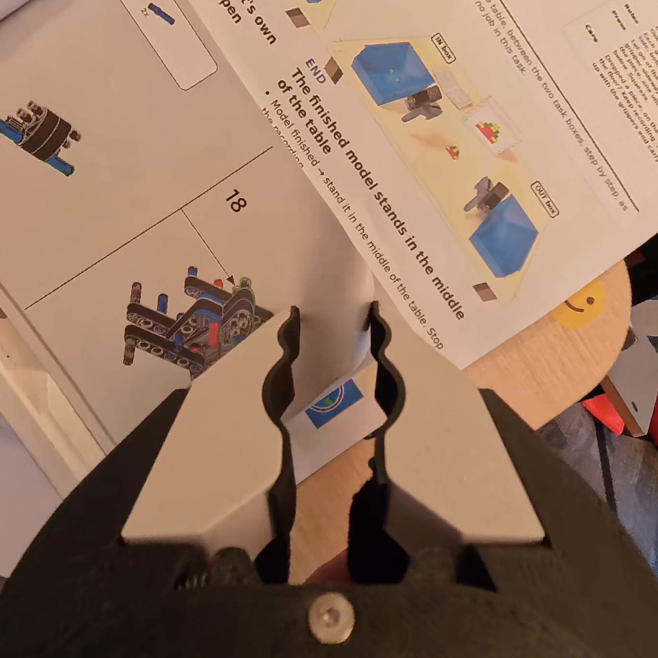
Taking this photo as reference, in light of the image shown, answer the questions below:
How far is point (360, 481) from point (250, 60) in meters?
0.174

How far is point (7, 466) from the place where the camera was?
10.32 inches

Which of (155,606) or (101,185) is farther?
(101,185)

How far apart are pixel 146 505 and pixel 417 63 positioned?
0.588 ft

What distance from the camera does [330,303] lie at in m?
0.150

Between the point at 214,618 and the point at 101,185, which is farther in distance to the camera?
the point at 101,185

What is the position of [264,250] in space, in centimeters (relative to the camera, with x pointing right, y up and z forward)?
(-2.5, 3.0, 15.3)

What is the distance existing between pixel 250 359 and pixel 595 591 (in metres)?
0.083

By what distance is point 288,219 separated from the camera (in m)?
0.153

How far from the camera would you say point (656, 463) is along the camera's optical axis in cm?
298.9

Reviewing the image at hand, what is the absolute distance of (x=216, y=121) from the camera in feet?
0.509

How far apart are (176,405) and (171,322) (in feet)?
0.236

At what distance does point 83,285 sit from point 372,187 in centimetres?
11.8

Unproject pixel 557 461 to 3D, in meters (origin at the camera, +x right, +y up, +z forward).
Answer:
(0.044, -0.026, 0.074)

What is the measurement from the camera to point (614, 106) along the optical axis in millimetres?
171

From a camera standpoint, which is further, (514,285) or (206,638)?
(514,285)

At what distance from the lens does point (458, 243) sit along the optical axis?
157 mm

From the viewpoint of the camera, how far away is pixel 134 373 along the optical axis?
0.150 meters

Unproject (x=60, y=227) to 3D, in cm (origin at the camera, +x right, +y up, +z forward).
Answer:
(-10.1, 3.8, 15.2)

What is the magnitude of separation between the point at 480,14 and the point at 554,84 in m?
0.042

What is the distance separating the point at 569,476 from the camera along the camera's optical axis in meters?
0.071
